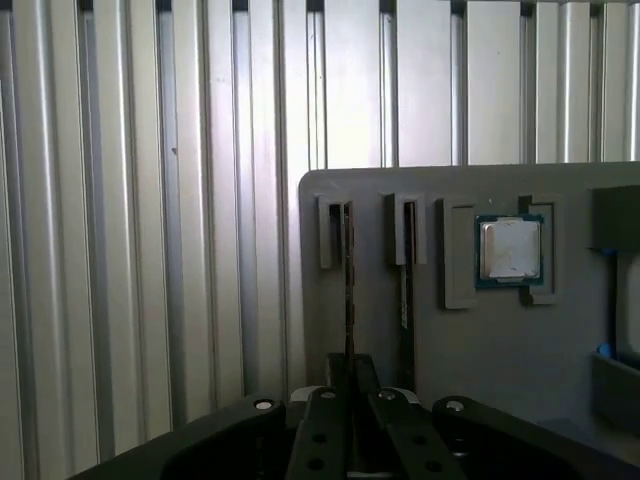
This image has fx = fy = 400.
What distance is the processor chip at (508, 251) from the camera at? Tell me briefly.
Around 20.0 centimeters.
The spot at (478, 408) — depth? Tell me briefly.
10.3 centimeters.
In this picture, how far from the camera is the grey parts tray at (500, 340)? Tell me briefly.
Roughly 21.4 centimeters.
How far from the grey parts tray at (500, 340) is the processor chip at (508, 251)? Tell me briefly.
Approximately 5.1 centimeters.
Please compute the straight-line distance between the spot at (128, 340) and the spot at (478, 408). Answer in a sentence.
That's roughly 18.0 centimeters.
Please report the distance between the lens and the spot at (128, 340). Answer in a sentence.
It's 21.0 centimeters away.
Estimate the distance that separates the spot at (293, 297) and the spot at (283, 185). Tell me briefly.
roughly 6.0 centimeters
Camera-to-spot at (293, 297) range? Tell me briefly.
Looks like 21.3 centimeters.
